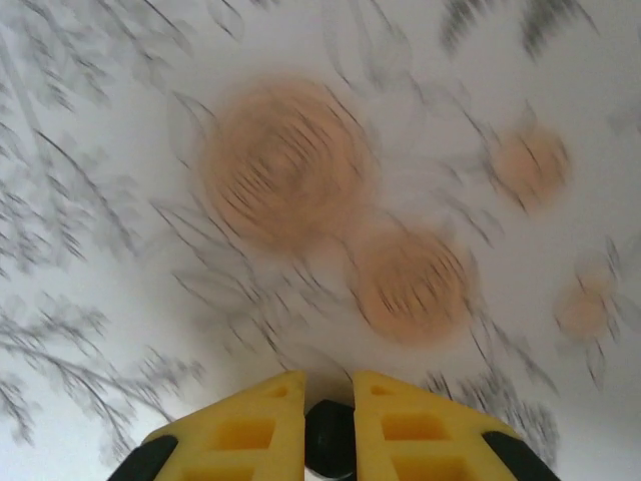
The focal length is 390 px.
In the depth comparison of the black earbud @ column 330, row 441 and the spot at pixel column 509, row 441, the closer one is the spot at pixel column 509, row 441.
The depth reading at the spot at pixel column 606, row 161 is 9.2 centimetres.
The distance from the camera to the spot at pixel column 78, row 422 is 9.5 centimetres.
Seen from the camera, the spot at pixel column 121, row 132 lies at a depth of 8.8 centimetres.
